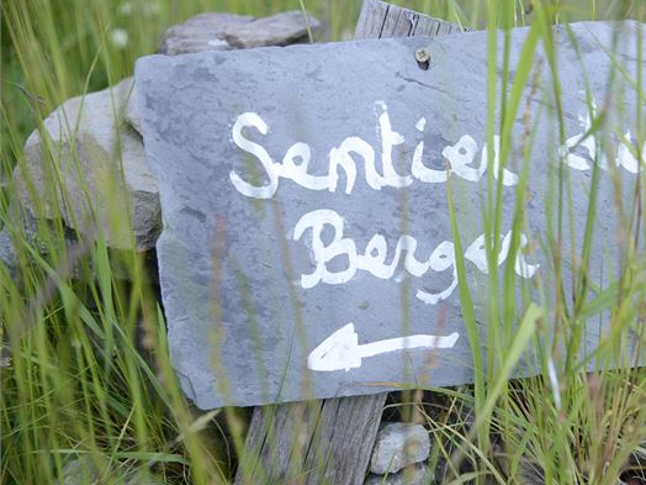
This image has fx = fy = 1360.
[request] At what distance from the camera does the wooden plank at 397,22 appear (cm)? Leave out the unit.
[reply] 95.3
[request] I'd like the distance from the camera to the spot at 249,33. Use cm. Leave out the unit.
[reply] 114.6
[request] What's the spatial distance between the wooden plank at 397,22 and the spot at 287,93 (cm)? Leave out the unit.
[reply] 10.5
